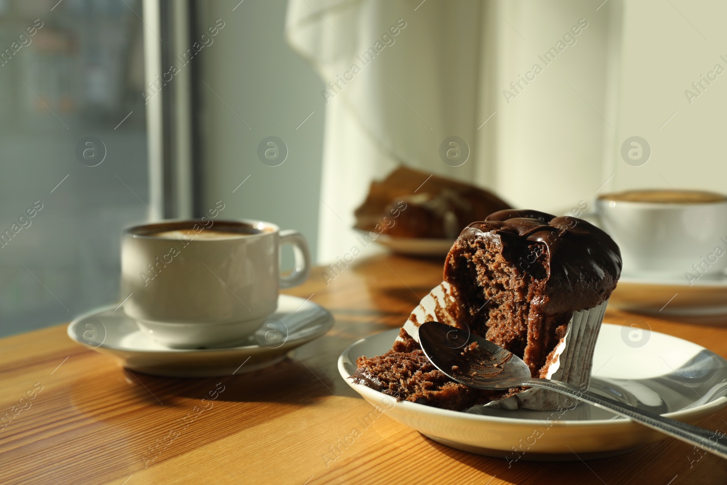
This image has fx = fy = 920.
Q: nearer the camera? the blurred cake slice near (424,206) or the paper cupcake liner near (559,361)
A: the paper cupcake liner
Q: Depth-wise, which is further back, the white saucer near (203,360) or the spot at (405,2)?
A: the spot at (405,2)
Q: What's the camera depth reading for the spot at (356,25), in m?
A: 1.018 metres
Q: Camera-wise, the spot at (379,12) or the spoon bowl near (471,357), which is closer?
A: the spoon bowl near (471,357)
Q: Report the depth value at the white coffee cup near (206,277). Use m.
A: 0.418 metres
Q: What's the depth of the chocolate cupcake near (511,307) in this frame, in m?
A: 0.389 metres
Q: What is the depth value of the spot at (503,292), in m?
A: 0.393 metres
